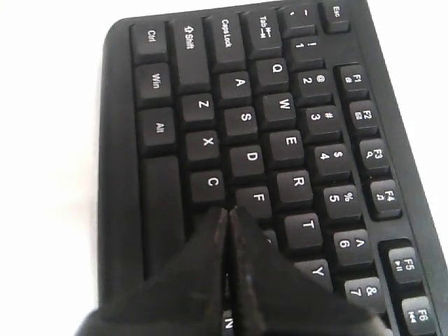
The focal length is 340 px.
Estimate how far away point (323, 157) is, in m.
0.155
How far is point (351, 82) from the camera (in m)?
0.167
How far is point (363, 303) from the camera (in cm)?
13.8
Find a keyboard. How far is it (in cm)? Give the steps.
Location: (280, 140)
Edges: (99, 168), (416, 168)
Apparent span = 416 - 99 = 317 px
Physical span ≈ 14.5 cm
Distance = focal length · physical span / apparent span = 340 · 14.5 / 317 = 15.6 cm
